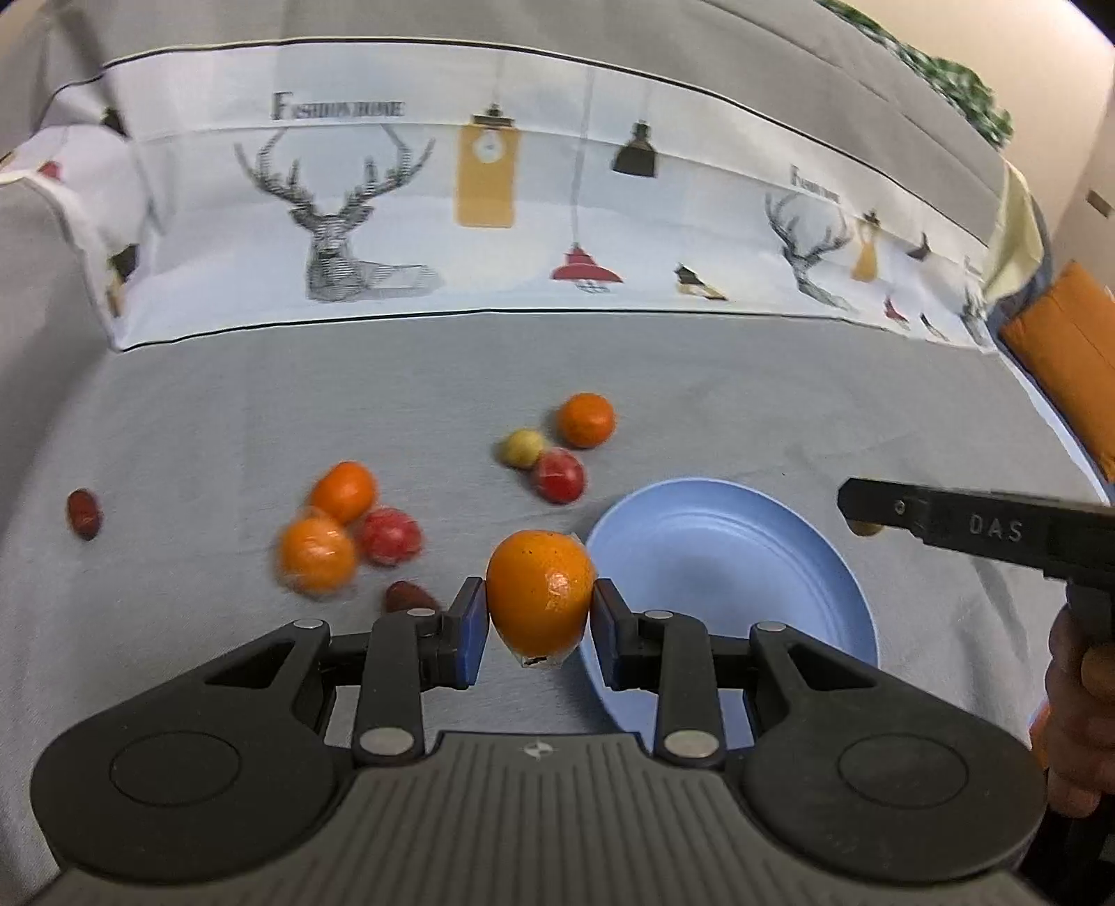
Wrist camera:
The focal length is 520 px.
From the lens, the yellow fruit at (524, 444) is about 32.7 cm away.
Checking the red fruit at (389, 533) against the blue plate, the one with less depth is the red fruit.
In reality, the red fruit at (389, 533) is 3.2 cm wide.
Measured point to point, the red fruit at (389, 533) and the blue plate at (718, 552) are 19.8 cm apart.
